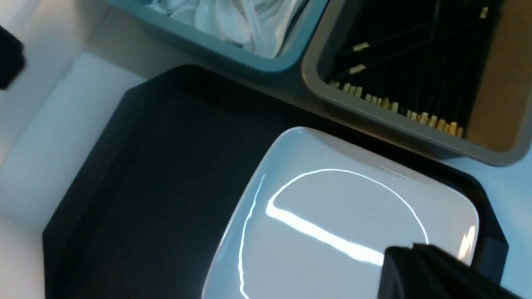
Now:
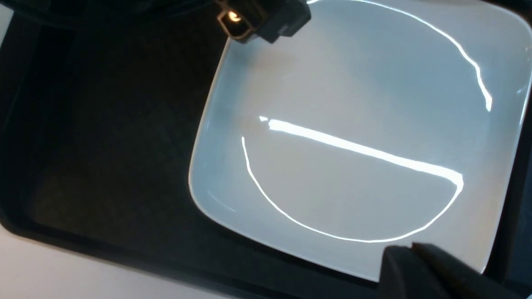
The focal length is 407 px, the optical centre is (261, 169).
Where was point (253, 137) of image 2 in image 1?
[256, 265]
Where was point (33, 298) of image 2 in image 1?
out of view
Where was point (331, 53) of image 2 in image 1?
[323, 206]
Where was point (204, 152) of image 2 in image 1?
[216, 273]
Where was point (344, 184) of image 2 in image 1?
out of view
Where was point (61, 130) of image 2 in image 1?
[109, 241]
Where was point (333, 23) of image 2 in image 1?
[327, 184]
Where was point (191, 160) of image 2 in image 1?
[205, 278]
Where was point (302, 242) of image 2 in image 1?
out of view
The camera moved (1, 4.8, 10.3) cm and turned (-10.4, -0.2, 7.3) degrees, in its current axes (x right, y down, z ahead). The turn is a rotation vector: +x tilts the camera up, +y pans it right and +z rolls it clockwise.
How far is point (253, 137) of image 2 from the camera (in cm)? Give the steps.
Match in image 1: (256, 265)
Lens distortion: small
Corrected for the turn = (256, 265) rotated by (10.4, 0.2, -7.3) degrees = (265, 189)
Disparity in y = 189 − 137 = 52 px
Pixels from centre = 189 − 169 = 20 px
Depth = (focal length × move down − pixels from centre × move ahead) ÷ disparity = (407 × 4.8 − 20 × 10.3) ÷ 52 = (1953.6 − 206) ÷ 52 = 1747.6 ÷ 52 = 33.6 cm
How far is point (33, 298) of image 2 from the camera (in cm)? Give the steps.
Match in image 1: out of view, so can't triangulate
Estimated depth ≈ 31.5 cm
